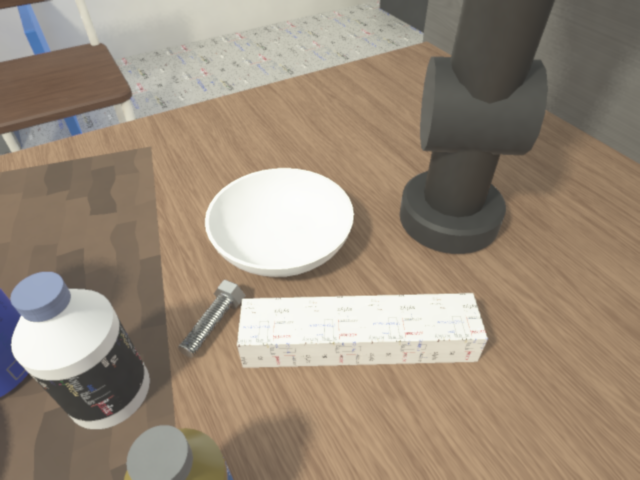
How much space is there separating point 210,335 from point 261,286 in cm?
6.9

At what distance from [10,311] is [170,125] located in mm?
370

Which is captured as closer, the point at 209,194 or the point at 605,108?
the point at 209,194

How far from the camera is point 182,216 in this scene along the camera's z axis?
0.531 metres

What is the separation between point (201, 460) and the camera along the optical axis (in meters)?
0.253

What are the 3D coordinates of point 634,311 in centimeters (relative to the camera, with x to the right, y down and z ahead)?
(29.3, 6.7, 43.3)

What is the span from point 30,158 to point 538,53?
711 millimetres

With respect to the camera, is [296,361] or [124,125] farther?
[124,125]

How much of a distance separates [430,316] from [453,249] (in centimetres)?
11.3

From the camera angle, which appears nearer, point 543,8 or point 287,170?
point 543,8

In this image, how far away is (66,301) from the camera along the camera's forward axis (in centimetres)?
29.5

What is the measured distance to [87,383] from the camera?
1.040 ft

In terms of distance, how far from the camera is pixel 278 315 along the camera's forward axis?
389 millimetres

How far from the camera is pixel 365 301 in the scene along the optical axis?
1.308 ft

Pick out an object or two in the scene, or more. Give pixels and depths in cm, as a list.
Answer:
- box (360, 330): 37.8 cm
- bolt (212, 317): 41.2 cm

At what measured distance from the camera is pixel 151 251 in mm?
493

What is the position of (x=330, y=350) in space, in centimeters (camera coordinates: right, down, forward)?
(0.9, 9.0, 38.0)

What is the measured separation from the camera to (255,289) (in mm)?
456
